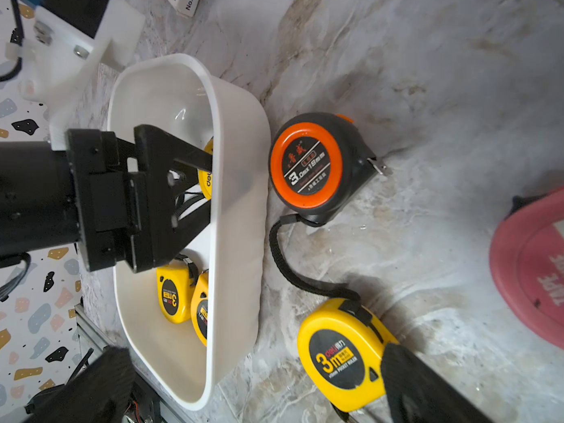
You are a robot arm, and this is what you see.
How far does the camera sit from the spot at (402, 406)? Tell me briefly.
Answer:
It's about 9.2 cm away.
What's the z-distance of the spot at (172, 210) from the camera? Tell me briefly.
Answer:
The spot at (172, 210) sits about 13.9 cm away.
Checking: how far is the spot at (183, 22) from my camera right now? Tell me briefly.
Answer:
Approximately 25.7 cm.
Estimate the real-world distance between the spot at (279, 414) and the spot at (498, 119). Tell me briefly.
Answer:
roughly 25.2 cm
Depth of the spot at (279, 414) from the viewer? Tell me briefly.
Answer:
It's 24.2 cm away.
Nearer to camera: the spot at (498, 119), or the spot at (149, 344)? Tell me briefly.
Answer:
That would be the spot at (498, 119).
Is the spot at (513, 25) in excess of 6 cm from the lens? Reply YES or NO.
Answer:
YES
